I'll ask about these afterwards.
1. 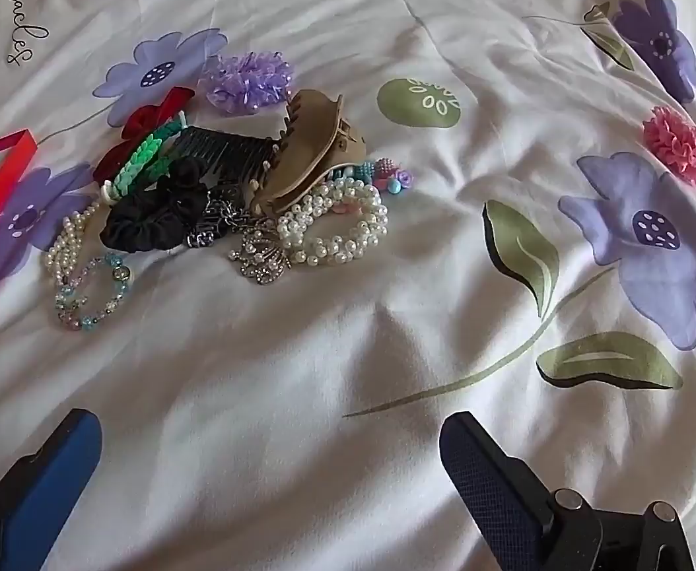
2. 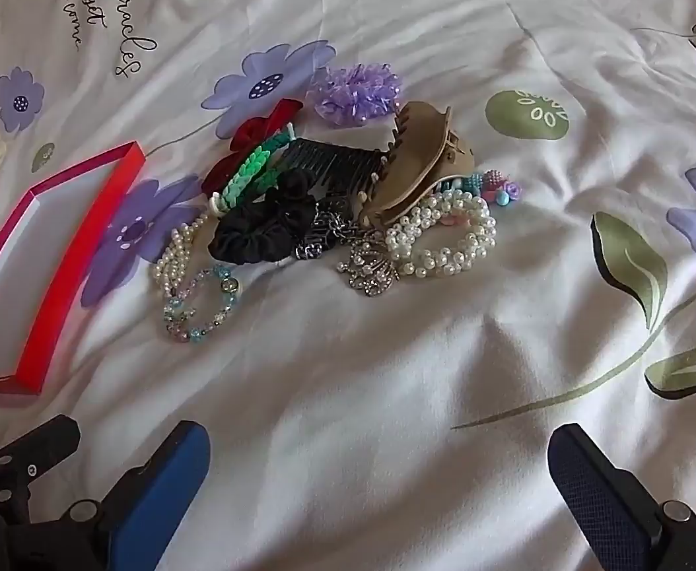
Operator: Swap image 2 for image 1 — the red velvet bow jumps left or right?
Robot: left
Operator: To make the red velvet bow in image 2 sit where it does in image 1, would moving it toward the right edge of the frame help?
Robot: no
